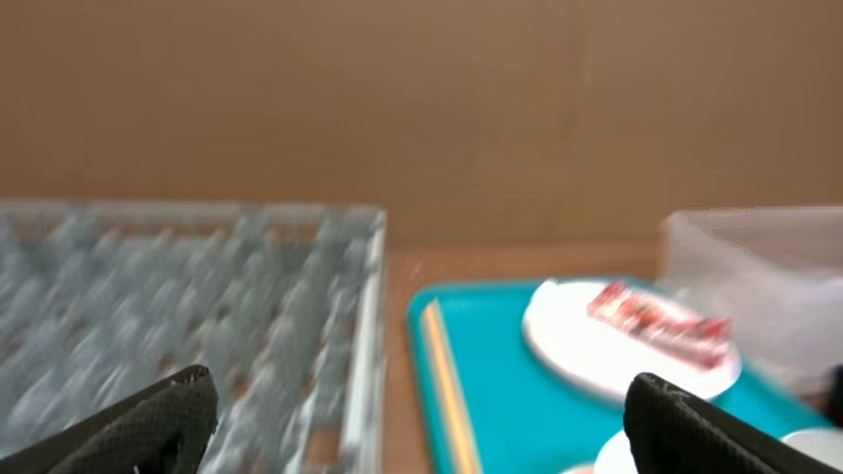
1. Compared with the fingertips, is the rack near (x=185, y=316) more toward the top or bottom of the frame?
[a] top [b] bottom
a
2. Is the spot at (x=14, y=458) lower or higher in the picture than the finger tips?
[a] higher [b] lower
b
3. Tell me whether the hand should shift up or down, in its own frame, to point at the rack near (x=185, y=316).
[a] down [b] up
a
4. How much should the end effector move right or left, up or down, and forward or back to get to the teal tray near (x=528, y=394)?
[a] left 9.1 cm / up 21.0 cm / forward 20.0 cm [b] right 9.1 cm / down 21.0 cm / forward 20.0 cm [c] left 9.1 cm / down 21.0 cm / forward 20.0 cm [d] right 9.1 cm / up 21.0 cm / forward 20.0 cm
b
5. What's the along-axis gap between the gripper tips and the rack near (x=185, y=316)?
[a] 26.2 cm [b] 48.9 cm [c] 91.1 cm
a
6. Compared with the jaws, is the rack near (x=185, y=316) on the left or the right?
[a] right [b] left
b
